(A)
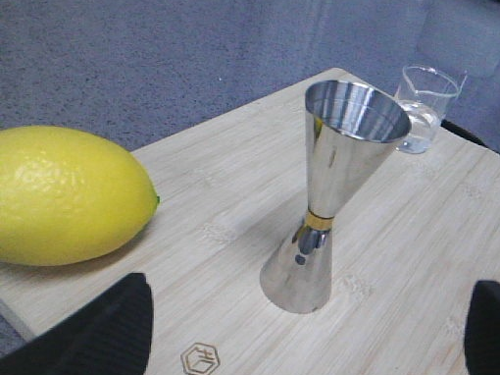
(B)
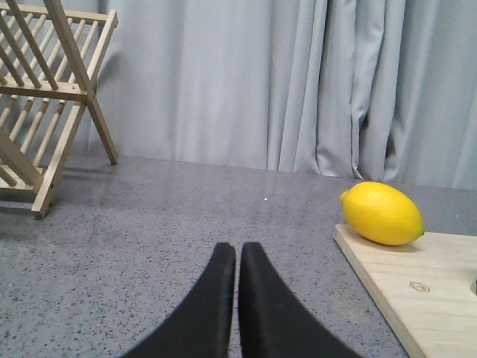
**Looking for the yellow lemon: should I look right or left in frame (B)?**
right

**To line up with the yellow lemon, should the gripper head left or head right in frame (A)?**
left

